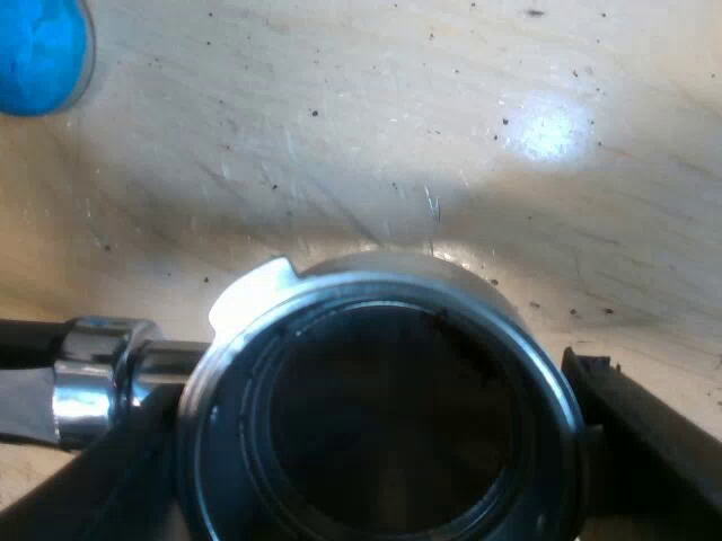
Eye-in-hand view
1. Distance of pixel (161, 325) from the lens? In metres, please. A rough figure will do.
0.25 metres
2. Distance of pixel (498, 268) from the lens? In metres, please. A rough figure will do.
0.20 metres
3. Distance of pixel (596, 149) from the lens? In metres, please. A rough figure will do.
0.18 metres
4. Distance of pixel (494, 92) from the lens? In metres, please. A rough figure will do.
0.19 metres
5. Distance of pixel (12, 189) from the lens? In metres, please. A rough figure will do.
0.26 metres
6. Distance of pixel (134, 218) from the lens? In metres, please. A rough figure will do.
0.24 metres
